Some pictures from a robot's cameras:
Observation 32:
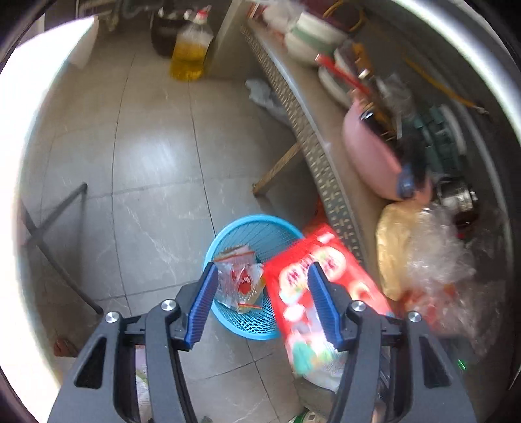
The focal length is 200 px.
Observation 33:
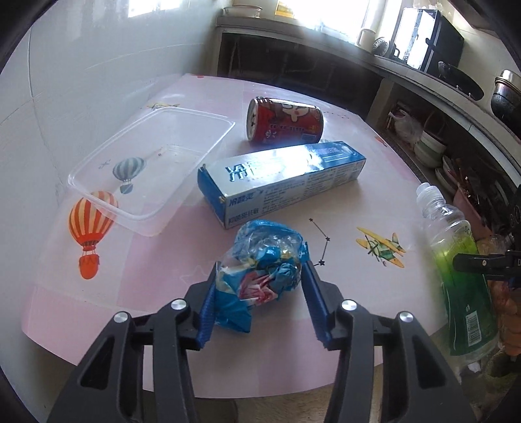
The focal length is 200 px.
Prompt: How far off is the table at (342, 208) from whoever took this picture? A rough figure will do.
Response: 0.20 m

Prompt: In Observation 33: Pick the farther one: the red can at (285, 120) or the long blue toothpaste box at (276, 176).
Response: the red can

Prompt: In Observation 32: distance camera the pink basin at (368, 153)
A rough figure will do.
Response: 0.29 m

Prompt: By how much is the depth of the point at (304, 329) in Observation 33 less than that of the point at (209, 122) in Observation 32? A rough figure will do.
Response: 0.55 m

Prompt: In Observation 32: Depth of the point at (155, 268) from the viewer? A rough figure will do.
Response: 0.46 m

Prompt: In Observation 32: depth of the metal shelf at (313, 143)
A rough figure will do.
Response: 0.35 m

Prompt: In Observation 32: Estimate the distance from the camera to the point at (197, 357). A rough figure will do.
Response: 0.43 m

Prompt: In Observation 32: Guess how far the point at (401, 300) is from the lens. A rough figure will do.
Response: 0.29 m

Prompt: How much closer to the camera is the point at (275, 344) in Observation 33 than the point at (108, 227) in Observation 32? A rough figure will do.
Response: 0.32 m

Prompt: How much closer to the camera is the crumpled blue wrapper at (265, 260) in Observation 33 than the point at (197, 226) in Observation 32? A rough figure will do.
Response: 0.44 m

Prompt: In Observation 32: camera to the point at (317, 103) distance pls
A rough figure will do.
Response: 0.37 m

